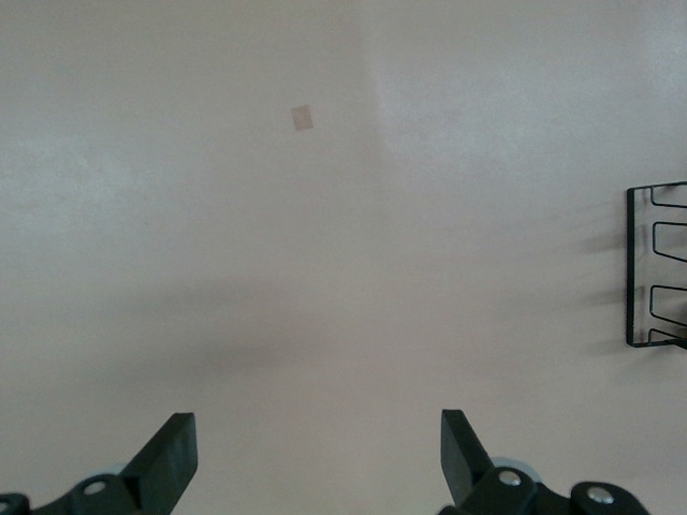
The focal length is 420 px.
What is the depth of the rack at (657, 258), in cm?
59.2
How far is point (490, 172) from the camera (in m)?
0.556
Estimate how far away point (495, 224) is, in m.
0.567
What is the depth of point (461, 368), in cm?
59.7
